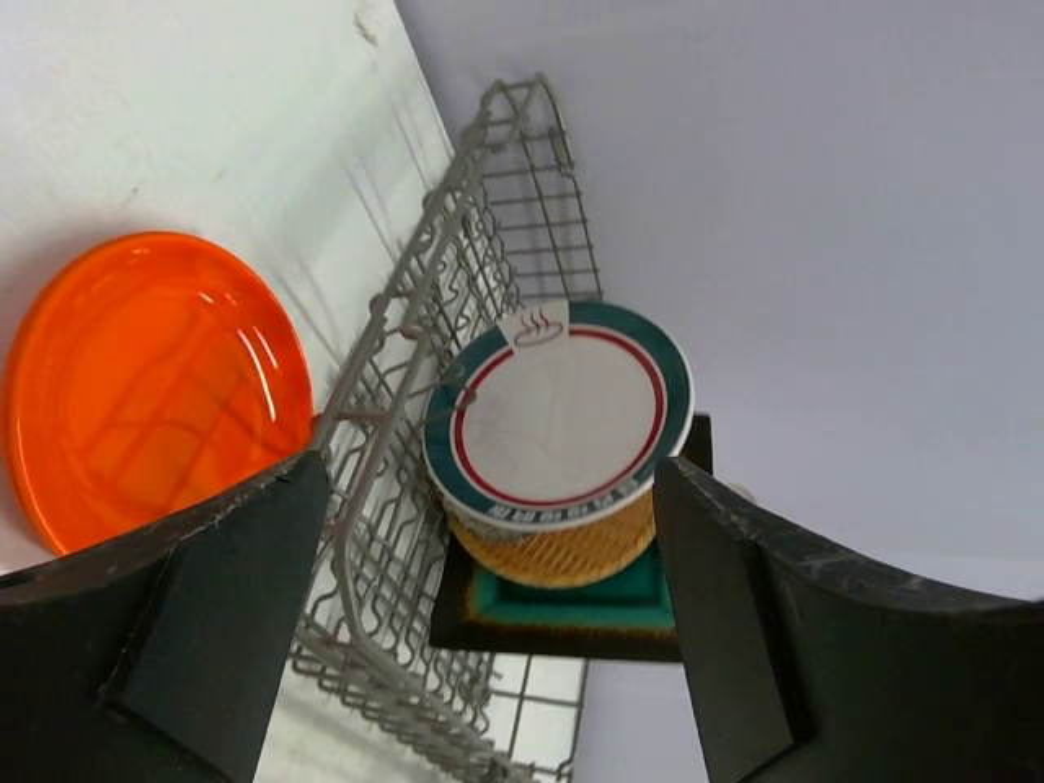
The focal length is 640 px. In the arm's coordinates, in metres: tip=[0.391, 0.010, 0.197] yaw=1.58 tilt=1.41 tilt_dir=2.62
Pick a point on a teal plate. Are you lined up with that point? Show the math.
Teal plate: at (617, 619)
Spot straight below the gripper: (21, 472)
Offset right in the image ≈ 0.323 m
Offset up in the image ≈ -0.097 m
Image right, in the arm's axes = (cos(yaw), sin(yaw)) = (cos(1.58), sin(1.58)) = (-0.009, 1.000)
Image up, in the arm's axes = (-sin(yaw), cos(yaw)) = (-1.000, -0.009)
Move = offset right * image right + offset up * image up = 0.323 * (-0.009, 1.000) + (-0.097) * (-1.000, -0.009) = (0.094, 0.324) m
New position = tip + move = (0.391, 0.010) + (0.094, 0.324) = (0.485, 0.334) m
Distance to move = sqrt(0.094^2 + 0.324^2) = 0.337 m
Lined up (within 0.02 m)? 0.337 >= 0.02, so no
